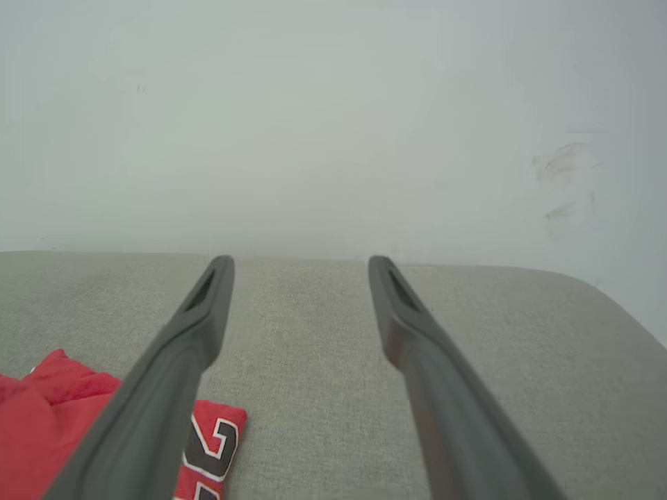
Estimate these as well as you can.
[request] How far does the camera sit from point (241, 348), in mm? Number only.
[reply] 332
[request] Which one is more distant from the lens: point (157, 55) or point (654, 342)?
[reply] point (157, 55)
[request] If I'm looking through this camera, how far away is point (526, 46), in mm? Number only.
[reply] 527
